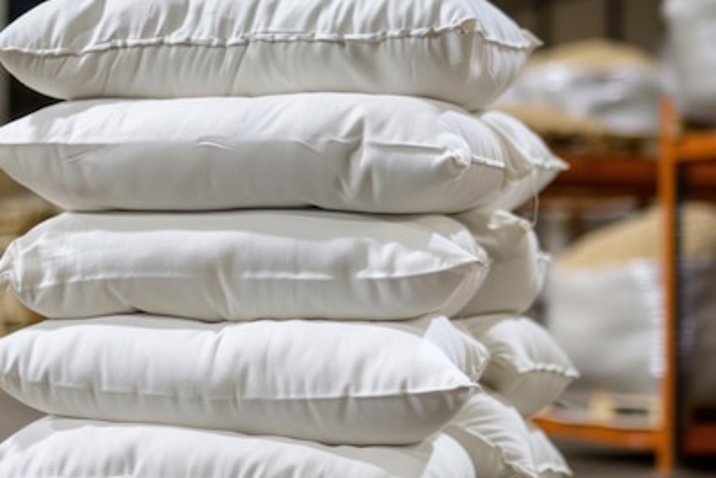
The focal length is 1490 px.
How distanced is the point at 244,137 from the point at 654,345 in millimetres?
3537

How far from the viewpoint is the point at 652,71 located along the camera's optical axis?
31.9ft

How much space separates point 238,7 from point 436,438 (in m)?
1.05

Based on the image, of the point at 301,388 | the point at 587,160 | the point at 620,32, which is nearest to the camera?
the point at 301,388

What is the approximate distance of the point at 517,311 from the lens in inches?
160

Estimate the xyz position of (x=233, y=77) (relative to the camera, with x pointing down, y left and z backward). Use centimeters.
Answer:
(-37, 28, -335)

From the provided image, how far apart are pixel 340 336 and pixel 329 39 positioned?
654 mm

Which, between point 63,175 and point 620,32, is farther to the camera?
point 620,32

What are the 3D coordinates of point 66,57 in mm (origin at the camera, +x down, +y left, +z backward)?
(-419, 674, -3427)

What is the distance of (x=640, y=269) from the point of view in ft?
21.0

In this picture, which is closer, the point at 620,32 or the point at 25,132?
the point at 25,132

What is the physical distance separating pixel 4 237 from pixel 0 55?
23.7 ft

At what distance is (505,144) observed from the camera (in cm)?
371

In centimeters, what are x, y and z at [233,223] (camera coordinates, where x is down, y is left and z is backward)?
(-4, 27, -326)

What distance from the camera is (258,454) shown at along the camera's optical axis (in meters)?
3.07

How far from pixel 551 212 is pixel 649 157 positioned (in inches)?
165

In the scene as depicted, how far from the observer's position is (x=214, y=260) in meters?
3.20

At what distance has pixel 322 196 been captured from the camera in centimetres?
321

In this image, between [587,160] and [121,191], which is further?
[587,160]

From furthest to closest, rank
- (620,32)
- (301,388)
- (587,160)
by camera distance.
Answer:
(620,32) > (587,160) > (301,388)

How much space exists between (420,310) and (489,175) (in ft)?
1.47

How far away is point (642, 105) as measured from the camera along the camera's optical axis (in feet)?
30.8

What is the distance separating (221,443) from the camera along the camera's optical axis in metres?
3.12
